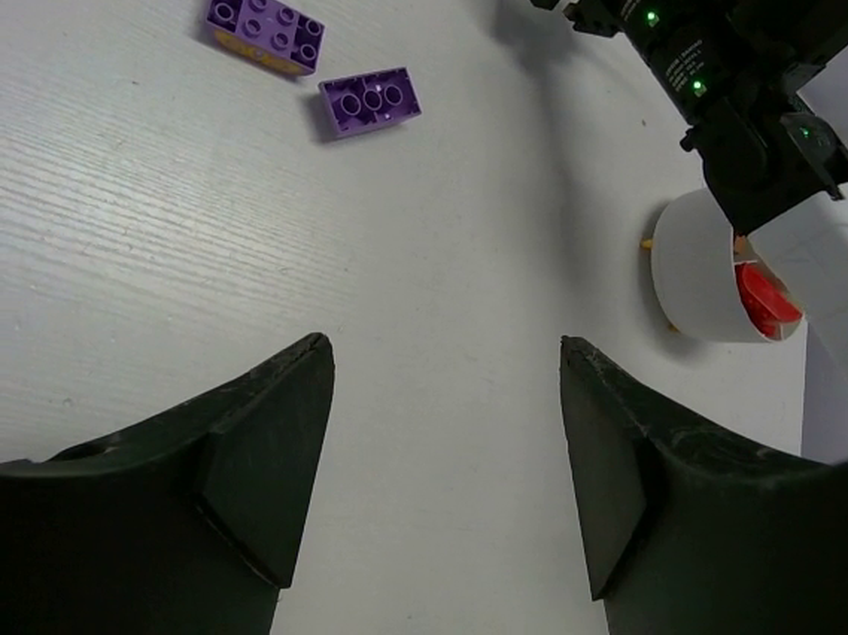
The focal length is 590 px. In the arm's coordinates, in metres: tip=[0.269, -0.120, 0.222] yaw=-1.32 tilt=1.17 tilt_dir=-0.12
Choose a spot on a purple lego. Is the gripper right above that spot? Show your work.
Purple lego: pixel (254, 24)
Going straight down, the gripper lands at: (201, 357)
Gap right in the image ≈ 0.008 m
Gap up in the image ≈ 0.182 m
Image right, in the arm's axes = (cos(yaw), sin(yaw)) = (cos(-1.32), sin(-1.32)) = (0.248, -0.969)
Image up, in the arm's axes = (-sin(yaw), cos(yaw)) = (0.969, 0.248)
Move = gap right × image right + gap up × image up = 0.008 × (0.248, -0.969) + 0.182 × (0.969, 0.248) = (0.178, 0.037) m
Goal = tip + move = (0.269, -0.120) + (0.178, 0.037) = (0.447, -0.083) m
Length of the move = √(0.178² + 0.037²) = 0.182 m
Lined up (within 0.02 m)? 0.182 ≥ 0.02, so no
